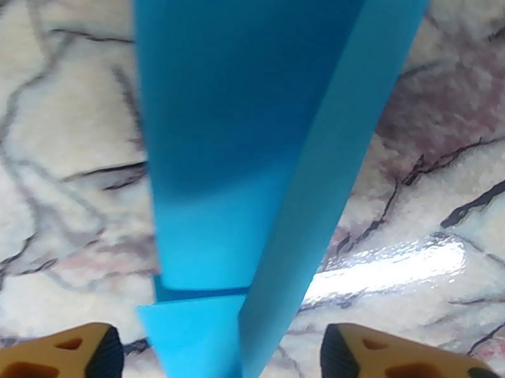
The along-axis distance from the fingertips to the paper at (274, 49) works out to 4.6 cm.
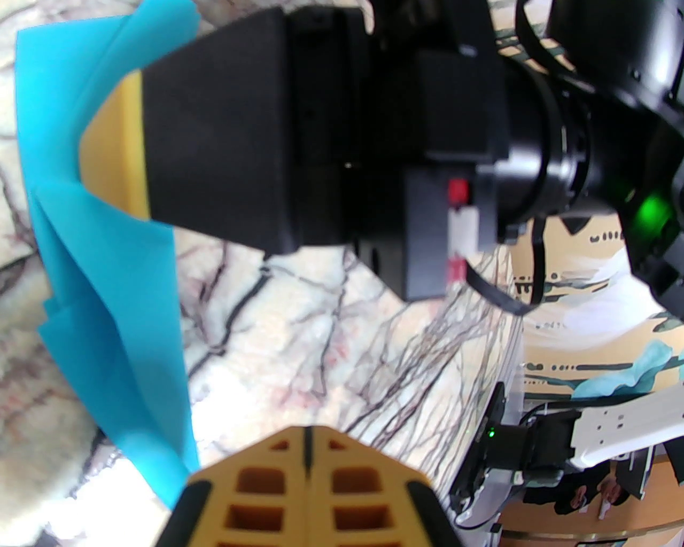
The along-axis distance from the fingertips to the paper at (110, 333) works out to 1.8 cm.
